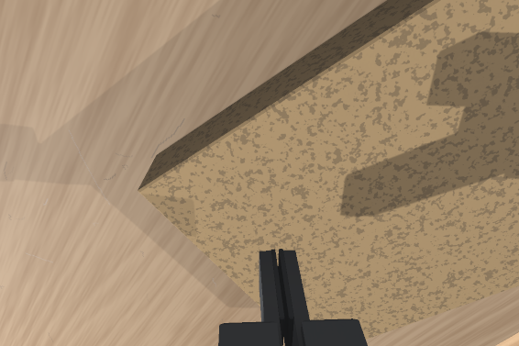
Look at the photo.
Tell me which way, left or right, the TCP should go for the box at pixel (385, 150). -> right
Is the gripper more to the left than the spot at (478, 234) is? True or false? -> True
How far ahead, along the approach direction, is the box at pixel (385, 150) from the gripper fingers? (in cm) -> 1.7
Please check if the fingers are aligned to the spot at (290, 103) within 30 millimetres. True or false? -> False
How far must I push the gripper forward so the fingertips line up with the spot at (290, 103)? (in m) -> 0.018
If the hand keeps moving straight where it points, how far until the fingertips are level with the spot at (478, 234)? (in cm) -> 1.5
